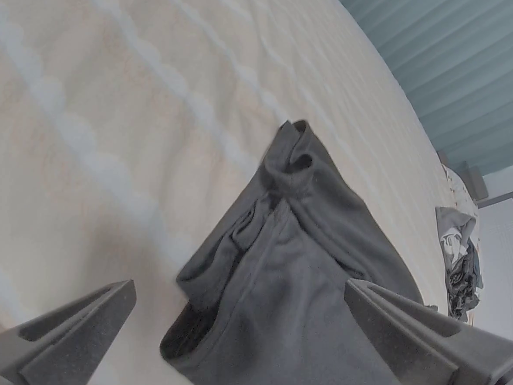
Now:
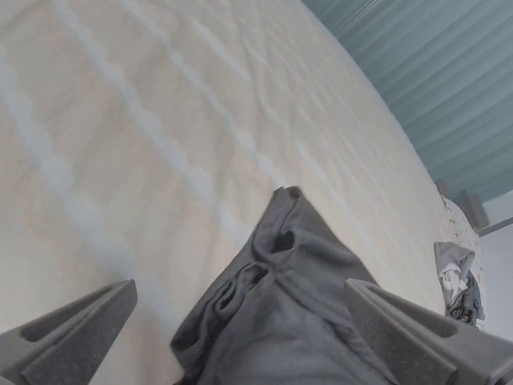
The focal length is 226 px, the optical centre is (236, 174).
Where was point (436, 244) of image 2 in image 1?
[437, 209]
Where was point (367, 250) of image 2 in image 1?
[373, 201]
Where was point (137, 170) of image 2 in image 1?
[134, 92]
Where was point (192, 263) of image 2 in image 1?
[195, 189]
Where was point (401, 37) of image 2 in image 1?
[405, 2]
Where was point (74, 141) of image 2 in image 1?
[67, 63]
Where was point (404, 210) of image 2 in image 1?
[407, 170]
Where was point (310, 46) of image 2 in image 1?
[311, 2]
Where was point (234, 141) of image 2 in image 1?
[236, 75]
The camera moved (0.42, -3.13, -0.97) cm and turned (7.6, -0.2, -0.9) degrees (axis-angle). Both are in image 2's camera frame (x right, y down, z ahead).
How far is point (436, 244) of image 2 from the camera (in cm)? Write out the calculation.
Same point in image 1: (437, 209)
Lens distortion: too large to triangulate
Estimated depth ~ 57.6 cm
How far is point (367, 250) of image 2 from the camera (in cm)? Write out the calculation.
Same point in image 1: (373, 201)
Lens distortion: too large to triangulate
Estimated depth ~ 28.2 cm
